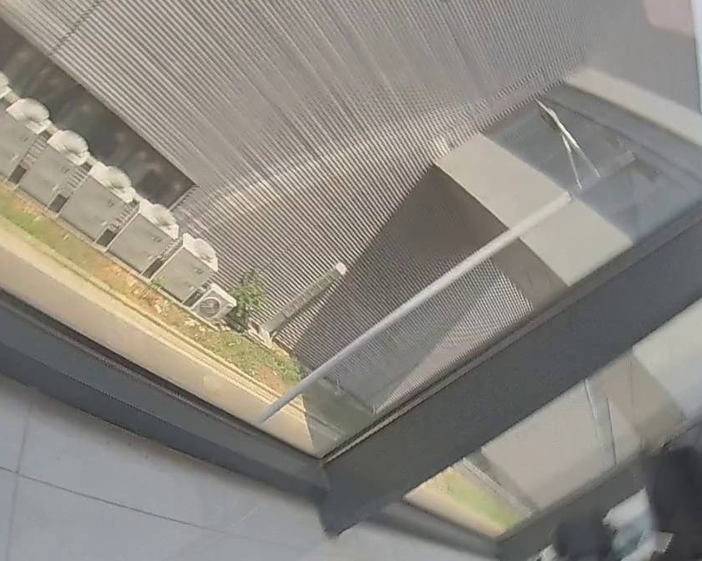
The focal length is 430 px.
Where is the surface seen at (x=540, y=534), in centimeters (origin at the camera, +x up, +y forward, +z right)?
(-121.5, 175.5, 95.1)

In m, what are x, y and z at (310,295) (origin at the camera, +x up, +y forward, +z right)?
(-0.023, 0.725, -0.067)

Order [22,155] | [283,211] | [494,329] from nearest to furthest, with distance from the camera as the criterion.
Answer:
[22,155], [283,211], [494,329]

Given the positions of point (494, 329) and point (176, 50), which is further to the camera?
point (494, 329)

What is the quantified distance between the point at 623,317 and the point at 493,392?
30.8 cm

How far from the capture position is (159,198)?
1.867 ft

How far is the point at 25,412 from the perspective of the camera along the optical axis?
0.485m

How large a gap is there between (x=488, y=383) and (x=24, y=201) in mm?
850

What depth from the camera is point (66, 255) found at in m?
0.560

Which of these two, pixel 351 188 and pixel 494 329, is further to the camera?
pixel 494 329

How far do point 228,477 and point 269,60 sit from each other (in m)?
0.674

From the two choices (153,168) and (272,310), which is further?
(272,310)

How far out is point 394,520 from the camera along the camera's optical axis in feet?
3.674

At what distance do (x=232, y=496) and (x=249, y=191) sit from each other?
52.2 centimetres

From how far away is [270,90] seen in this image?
1.762 ft

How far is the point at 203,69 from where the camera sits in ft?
1.641

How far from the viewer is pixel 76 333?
23.85 inches

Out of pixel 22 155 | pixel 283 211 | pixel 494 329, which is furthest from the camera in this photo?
pixel 494 329

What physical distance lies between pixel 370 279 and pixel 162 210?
0.344 metres

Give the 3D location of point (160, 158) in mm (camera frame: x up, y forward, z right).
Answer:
(164, 544, -238)

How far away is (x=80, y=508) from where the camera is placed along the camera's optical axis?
1.473ft

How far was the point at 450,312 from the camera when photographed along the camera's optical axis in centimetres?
84.1

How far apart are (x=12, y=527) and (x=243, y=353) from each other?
0.455 metres
